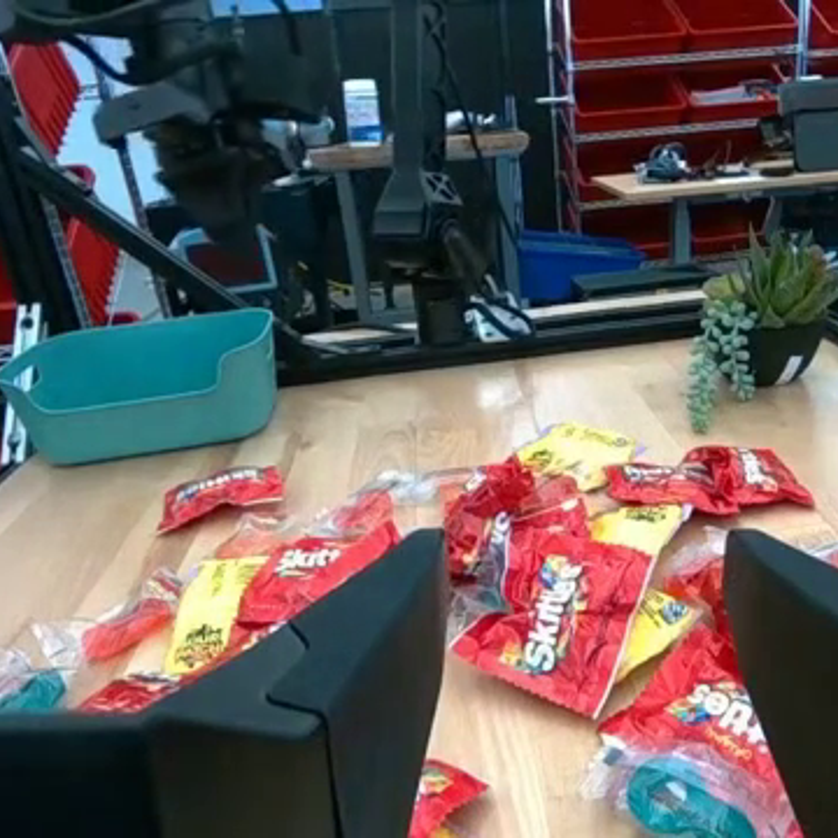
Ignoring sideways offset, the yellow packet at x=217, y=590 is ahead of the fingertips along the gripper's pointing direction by 9 inches.
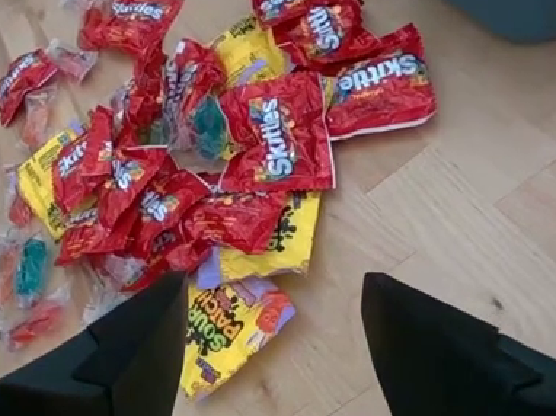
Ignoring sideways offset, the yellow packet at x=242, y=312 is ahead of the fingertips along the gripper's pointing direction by 6 inches.
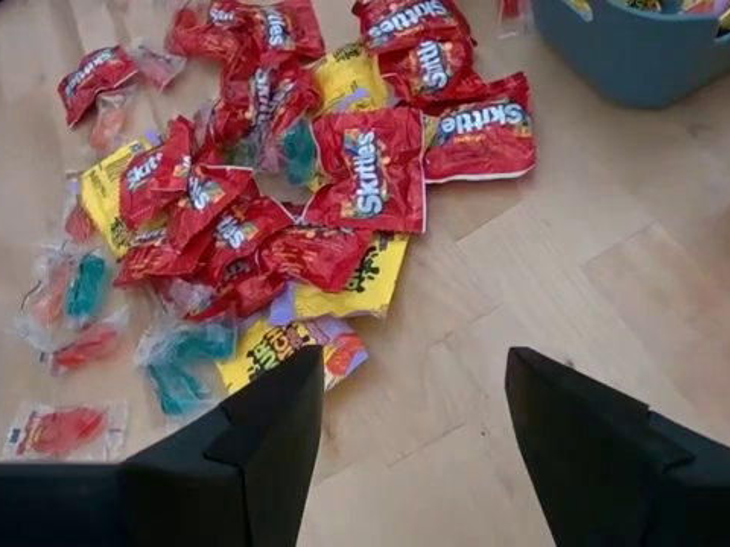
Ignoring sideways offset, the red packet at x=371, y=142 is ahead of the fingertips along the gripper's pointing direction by 9 inches.
